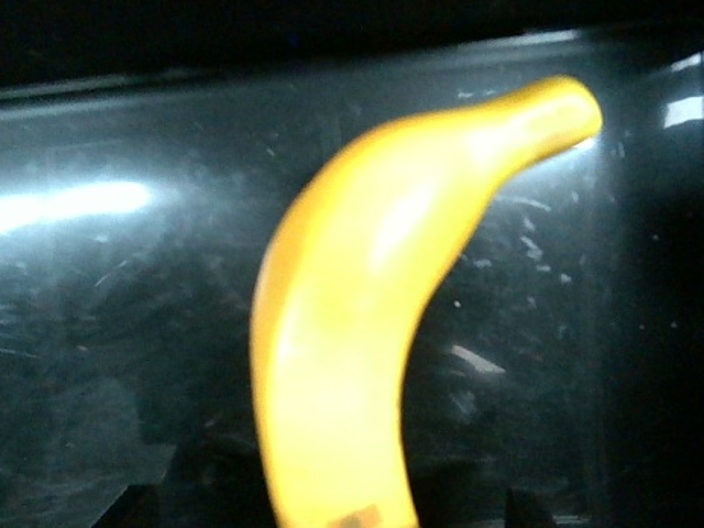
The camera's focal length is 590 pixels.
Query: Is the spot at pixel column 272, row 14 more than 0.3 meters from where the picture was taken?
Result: No.
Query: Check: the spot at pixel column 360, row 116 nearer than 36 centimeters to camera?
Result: Yes.
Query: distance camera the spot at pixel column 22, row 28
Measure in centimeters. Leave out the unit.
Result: 12.8
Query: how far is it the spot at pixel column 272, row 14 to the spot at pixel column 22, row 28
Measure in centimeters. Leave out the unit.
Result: 5.3
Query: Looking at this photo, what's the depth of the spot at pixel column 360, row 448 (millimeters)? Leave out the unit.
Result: 126
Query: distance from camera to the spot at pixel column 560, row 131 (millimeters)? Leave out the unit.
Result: 133
